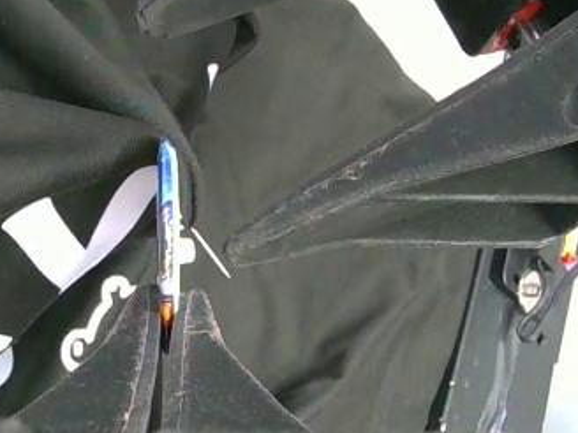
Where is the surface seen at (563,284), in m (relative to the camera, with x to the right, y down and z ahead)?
(0.187, 0.047, 0.502)

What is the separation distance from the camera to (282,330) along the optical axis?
289 mm

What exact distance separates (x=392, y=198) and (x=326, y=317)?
17.7 cm

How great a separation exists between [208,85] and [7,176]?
5.20 inches

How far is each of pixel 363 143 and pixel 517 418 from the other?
23.3cm

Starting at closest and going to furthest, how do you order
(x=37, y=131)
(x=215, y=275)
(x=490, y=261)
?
(x=37, y=131)
(x=215, y=275)
(x=490, y=261)

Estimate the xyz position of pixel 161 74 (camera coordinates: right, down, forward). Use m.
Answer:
(-0.044, -0.049, 0.233)

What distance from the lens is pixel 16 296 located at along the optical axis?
150mm

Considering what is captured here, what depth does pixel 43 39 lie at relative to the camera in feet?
0.501

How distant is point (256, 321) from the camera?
27.8 cm

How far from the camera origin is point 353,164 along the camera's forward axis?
13.3cm

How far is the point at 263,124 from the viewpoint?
0.282 meters

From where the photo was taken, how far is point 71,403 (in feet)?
0.269

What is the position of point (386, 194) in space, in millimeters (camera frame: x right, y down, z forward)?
(18, -4, 136)

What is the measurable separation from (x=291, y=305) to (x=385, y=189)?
16.7cm

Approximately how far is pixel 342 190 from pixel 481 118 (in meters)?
0.028

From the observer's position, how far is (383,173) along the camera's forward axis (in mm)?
131

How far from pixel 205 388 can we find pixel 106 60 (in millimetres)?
92

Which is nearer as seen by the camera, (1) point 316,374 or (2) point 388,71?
(1) point 316,374

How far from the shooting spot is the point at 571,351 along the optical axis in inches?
20.69

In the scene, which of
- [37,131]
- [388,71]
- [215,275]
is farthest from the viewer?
[388,71]

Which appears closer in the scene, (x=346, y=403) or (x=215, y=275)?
(x=215, y=275)
